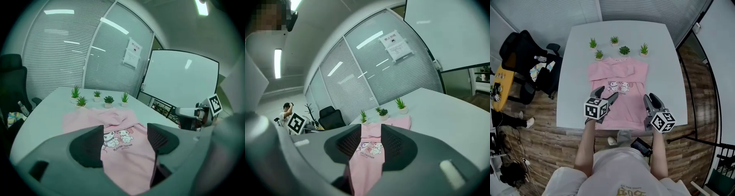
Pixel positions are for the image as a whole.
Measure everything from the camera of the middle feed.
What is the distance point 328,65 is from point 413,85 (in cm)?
181.3

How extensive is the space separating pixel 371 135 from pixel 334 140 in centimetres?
34.1

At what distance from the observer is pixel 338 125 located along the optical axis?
121.7 cm

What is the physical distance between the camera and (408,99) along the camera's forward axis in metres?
0.570

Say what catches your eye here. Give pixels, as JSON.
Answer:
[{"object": "shirt", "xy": [369, 156]}]

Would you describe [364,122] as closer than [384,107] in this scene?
Yes

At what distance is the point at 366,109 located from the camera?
1142mm

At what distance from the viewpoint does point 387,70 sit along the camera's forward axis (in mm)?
846

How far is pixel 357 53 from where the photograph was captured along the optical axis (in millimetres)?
951

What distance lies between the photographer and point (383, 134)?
10.2cm

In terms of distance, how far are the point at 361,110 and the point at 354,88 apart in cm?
44.8

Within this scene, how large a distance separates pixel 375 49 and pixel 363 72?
1.431 feet

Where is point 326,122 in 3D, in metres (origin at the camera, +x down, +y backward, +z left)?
(0.525, -1.127, 0.852)

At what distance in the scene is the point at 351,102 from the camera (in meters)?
1.244

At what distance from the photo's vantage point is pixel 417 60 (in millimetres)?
644

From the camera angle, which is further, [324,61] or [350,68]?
[324,61]

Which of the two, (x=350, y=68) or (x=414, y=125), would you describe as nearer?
(x=414, y=125)

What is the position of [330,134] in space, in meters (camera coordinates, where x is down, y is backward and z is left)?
(0.045, -0.065, 0.045)
